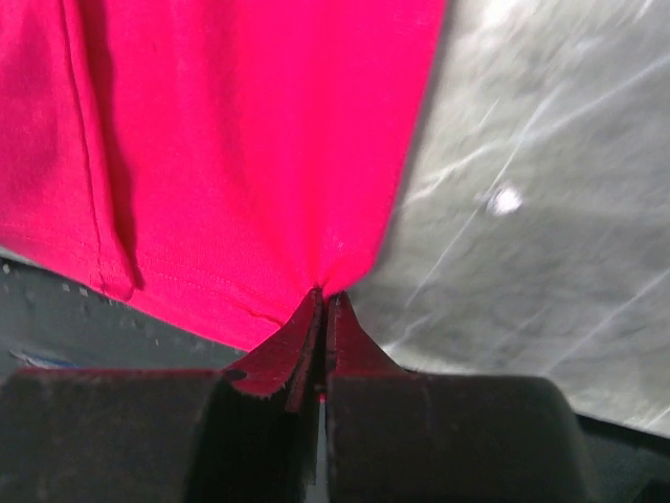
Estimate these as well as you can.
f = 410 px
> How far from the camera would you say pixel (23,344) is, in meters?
It's 0.240 meters away.
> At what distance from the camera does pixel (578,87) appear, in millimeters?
Roughly 96 millimeters.
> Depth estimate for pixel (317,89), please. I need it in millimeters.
That's 114 millimeters.
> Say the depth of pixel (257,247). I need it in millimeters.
It's about 144 millimeters away.
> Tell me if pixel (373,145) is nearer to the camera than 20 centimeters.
yes
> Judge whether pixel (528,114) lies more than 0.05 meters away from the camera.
yes
